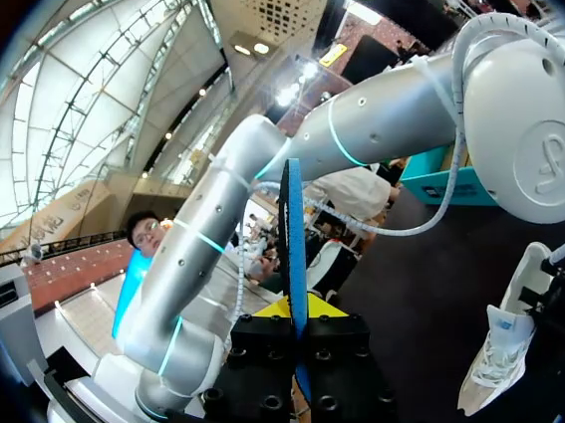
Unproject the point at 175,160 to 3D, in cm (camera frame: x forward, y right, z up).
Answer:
(577.6, -331.6, 157.3)

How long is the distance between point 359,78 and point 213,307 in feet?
21.63

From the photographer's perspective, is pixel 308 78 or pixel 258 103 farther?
pixel 258 103

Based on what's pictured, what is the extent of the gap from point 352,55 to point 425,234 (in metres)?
6.59

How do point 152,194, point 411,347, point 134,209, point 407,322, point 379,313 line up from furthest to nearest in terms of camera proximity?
point 152,194, point 134,209, point 379,313, point 407,322, point 411,347

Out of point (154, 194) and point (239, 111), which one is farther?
point (239, 111)

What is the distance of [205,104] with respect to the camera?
5457 mm

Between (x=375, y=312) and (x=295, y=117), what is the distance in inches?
267.05

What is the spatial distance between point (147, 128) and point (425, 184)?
229.07 inches

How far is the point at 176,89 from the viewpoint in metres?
4.29

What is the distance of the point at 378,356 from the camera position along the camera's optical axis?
41.6 centimetres

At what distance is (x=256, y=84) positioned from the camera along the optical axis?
585.4 centimetres

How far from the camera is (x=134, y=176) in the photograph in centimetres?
463.6

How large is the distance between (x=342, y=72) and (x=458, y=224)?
650.4 cm

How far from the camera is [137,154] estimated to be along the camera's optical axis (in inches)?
173.49

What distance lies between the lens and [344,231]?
2.89 metres

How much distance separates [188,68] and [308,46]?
141.56 inches

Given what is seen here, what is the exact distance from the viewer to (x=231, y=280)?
0.88 m

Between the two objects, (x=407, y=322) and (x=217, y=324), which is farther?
(x=217, y=324)

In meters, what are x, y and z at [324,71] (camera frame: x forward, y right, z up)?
(5.253, 1.164, 4.285)

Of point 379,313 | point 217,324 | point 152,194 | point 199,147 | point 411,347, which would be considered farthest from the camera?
point 199,147

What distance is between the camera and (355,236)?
8.605 ft

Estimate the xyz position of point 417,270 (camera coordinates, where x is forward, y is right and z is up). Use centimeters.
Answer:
(49.7, 38.4, -16.9)
